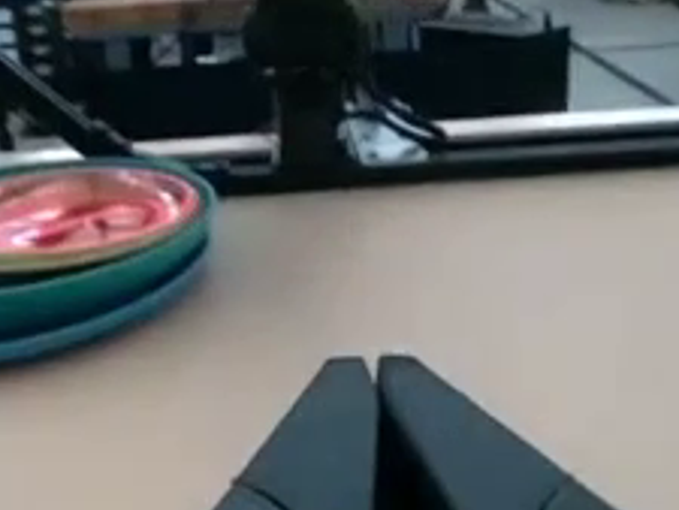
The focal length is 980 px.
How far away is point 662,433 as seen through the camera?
42.2 centimetres

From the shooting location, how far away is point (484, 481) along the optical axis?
77 millimetres

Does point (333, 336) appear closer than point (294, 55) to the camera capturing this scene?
Yes

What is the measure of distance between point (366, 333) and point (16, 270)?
19.4 cm

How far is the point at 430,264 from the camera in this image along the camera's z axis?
1.968ft

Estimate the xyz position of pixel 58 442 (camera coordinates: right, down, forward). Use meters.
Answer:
(-0.126, 0.084, 0.432)

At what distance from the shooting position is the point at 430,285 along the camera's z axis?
1.875 feet

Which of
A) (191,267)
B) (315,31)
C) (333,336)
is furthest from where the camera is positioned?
(315,31)

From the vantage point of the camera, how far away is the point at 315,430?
0.09 m

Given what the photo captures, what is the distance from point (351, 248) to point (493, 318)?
130 mm

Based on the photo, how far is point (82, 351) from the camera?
0.51 meters

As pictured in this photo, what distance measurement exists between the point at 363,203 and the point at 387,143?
0.10m

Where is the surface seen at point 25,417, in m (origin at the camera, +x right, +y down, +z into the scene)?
(-0.147, 0.076, 0.452)

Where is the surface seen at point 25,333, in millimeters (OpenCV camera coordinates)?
(-164, 41, 502)

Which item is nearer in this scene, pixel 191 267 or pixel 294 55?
pixel 191 267

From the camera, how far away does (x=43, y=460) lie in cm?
41.9

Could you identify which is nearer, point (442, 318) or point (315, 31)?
point (442, 318)

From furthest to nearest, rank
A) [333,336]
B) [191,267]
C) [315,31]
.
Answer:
[315,31]
[191,267]
[333,336]

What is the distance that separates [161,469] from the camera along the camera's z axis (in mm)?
408

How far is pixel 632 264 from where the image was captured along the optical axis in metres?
0.58

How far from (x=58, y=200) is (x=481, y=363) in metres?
0.31

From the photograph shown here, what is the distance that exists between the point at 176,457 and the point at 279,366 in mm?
88

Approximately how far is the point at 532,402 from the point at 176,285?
0.720 ft
